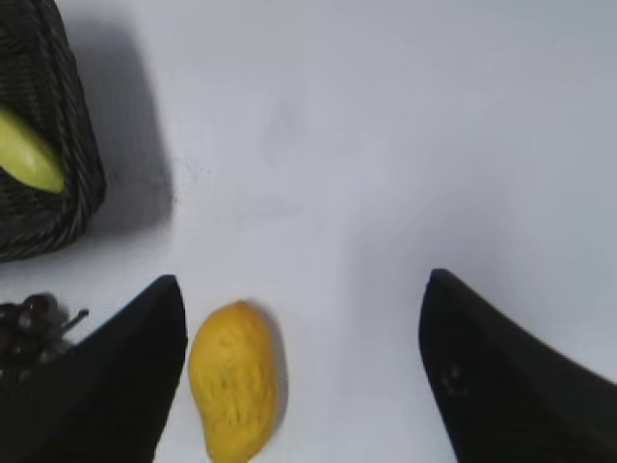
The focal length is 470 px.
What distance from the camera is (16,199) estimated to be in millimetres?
366

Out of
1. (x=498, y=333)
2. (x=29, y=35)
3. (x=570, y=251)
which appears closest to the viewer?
(x=498, y=333)

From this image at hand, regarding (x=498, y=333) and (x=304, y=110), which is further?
(x=304, y=110)

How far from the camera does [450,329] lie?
10.1 centimetres

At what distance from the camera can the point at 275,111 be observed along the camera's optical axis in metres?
0.375

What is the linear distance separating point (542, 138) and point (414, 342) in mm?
194

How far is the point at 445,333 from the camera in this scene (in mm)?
104

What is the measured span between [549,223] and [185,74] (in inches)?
12.32

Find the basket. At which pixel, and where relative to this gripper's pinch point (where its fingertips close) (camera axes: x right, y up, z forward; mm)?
(67, 184), offset (-141, 43, 157)

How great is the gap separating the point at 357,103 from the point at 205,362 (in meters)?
0.226

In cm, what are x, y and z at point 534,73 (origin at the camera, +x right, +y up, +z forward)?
(17.7, 11.1, 37.8)

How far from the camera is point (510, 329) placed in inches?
3.55

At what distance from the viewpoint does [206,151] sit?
1.232ft

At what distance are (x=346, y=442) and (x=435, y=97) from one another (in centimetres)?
28.9

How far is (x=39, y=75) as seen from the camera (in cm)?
36.0

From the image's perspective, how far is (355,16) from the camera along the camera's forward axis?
37.2 centimetres

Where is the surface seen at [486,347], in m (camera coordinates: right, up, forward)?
(0.031, -0.024, 0.085)

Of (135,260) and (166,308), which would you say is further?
(135,260)
